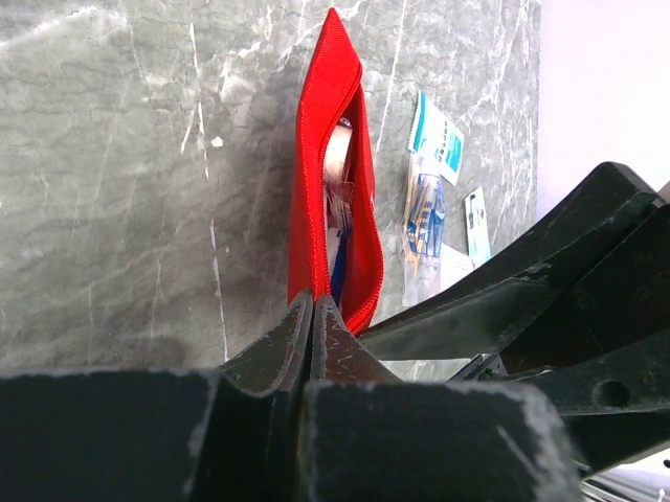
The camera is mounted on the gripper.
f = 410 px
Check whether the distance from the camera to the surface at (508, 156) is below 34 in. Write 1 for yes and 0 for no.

1

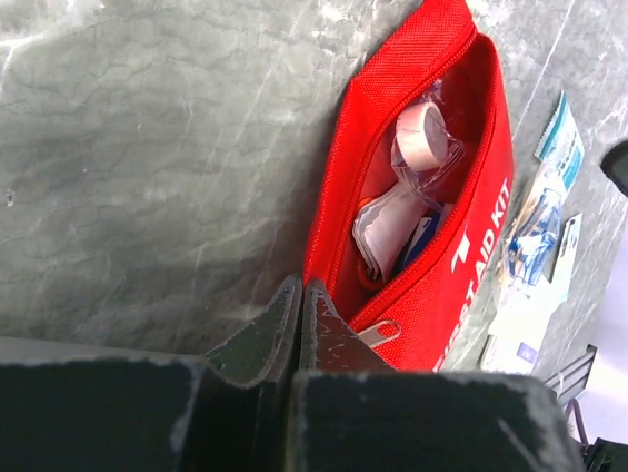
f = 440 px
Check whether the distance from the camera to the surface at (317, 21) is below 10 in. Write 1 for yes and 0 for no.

1

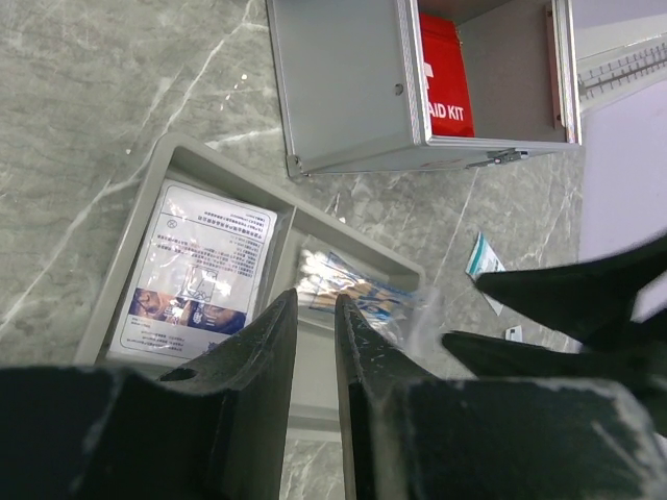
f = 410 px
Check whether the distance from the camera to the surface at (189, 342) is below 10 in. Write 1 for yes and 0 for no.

1

